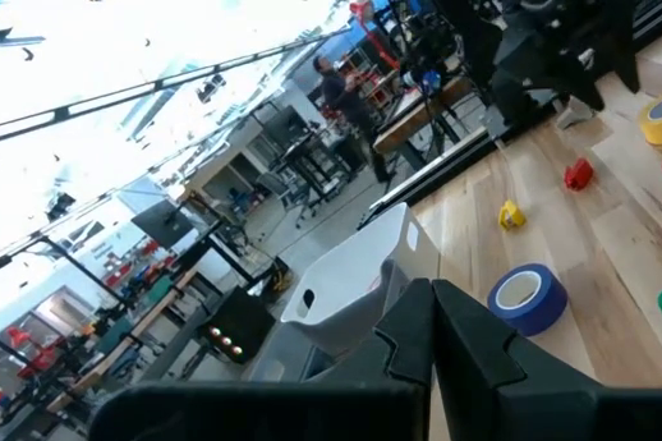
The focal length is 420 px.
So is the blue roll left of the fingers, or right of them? right
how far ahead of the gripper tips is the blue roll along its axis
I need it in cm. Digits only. 20.9
